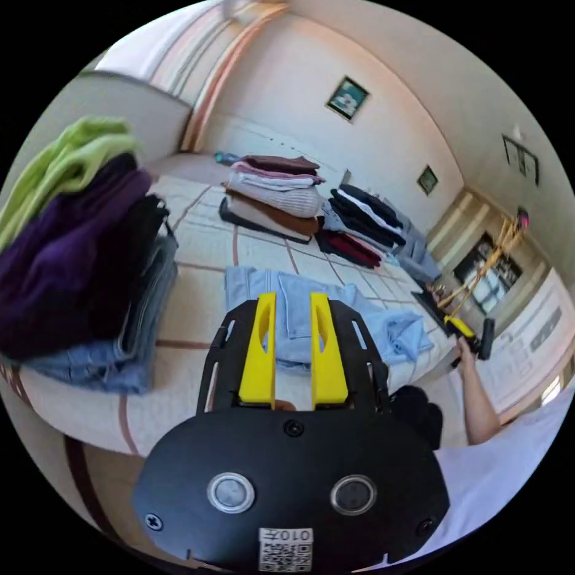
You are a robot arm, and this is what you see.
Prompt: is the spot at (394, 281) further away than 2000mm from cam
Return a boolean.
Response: false

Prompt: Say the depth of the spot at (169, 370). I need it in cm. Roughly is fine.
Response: Maybe 23cm.

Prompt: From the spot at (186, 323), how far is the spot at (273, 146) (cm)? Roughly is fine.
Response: 265cm

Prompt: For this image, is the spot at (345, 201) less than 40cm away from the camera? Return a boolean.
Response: false

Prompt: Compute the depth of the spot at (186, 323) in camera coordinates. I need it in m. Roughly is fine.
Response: That's 0.30m.

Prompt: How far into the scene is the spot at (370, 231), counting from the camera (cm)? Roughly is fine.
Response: About 77cm from the camera.

